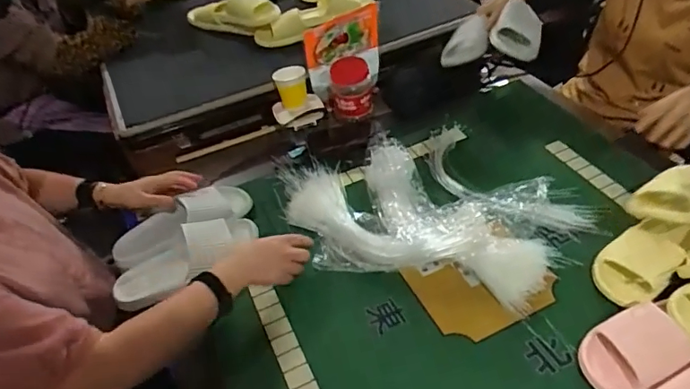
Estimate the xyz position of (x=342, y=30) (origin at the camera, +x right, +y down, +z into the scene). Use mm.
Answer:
(-5, -329, 1035)

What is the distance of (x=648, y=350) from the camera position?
675 mm

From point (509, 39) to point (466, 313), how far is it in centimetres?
59.5

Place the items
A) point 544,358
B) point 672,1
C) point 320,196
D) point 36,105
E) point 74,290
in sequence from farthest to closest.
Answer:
point 36,105, point 672,1, point 320,196, point 74,290, point 544,358

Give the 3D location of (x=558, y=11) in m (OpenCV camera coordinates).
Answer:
(0.619, -0.531, 1.490)

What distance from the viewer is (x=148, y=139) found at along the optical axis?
3.491 feet

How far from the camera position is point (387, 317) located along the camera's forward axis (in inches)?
31.74

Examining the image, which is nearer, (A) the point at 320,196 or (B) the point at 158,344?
(B) the point at 158,344

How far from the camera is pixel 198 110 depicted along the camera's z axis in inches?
41.67

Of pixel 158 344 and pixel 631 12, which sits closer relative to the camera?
pixel 158 344

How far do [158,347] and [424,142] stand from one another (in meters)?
0.655

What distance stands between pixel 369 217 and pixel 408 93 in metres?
0.456

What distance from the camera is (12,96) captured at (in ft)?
3.999

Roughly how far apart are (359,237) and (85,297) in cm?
46.0

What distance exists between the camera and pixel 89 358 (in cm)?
62.3

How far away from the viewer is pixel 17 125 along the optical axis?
124.2cm

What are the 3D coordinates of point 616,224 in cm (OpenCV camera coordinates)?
(45.6, 5.0, 86.3)

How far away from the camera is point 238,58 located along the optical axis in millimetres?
1221

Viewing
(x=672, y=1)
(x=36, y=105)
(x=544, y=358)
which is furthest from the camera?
(x=36, y=105)

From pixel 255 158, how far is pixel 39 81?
58.8 cm

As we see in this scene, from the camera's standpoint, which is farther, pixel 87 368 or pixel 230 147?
pixel 230 147

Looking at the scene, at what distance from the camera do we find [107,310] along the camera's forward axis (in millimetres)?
837

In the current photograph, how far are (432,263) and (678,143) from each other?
1.472 ft
